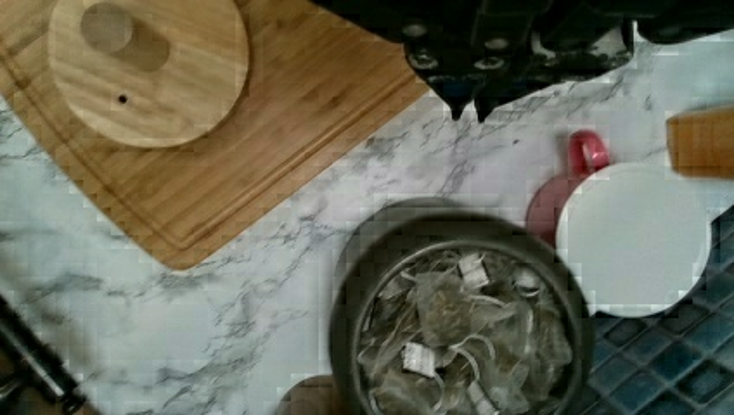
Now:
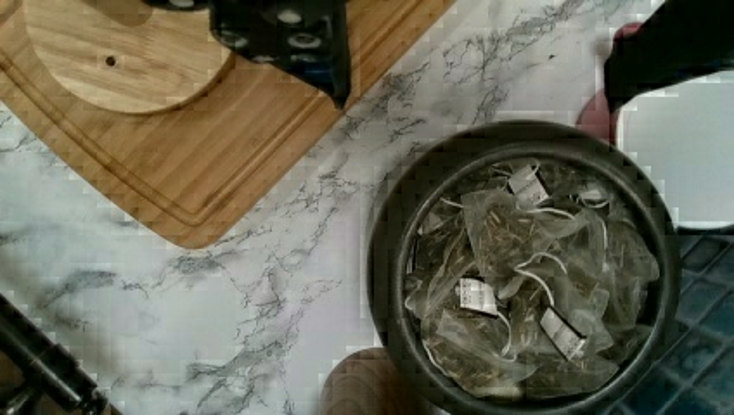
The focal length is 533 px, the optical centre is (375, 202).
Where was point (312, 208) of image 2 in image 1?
[289, 244]
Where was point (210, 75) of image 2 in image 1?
[211, 123]
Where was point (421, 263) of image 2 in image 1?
[377, 323]
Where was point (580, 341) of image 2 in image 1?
[495, 412]
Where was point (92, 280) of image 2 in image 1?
[80, 284]
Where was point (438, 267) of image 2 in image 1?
[391, 330]
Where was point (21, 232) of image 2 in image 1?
[19, 232]
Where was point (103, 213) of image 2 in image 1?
[97, 226]
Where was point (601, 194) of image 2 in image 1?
[534, 283]
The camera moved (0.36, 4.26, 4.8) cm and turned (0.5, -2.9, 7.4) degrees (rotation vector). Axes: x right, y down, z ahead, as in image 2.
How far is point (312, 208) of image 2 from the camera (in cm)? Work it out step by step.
Match in image 1: (289, 244)
Lens distortion: small
Corrected for the turn = (289, 244) rotated by (-0.5, 2.9, -7.4) degrees = (323, 257)
Parallax in y = 257 - 208 = 49 px
Pixels from centre = 257 - 202 = 55 px
Depth = (focal length · move down - pixels from centre · move ahead) / parallax = (533 · 4.26 - 55 · 4.8) / 49 = (2270.58 - 264) / 49 = 2006.58 / 49 = 41.0 cm
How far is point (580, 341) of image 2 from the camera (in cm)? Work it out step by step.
Match in image 1: (495, 412)
Lens distortion: small
Corrected for the turn = (495, 412) rotated by (-0.5, 2.9, -7.4) degrees = (551, 401)
Parallax in y = 401 - 341 = 60 px
Pixels from centre = 401 - 202 = 199 px
Depth = (focal length · move down - pixels from centre · move ahead) / parallax = (533 · 4.26 - 199 · 4.8) / 60 = (2270.58 - 955.2) / 60 = 1315.38 / 60 = 21.9 cm
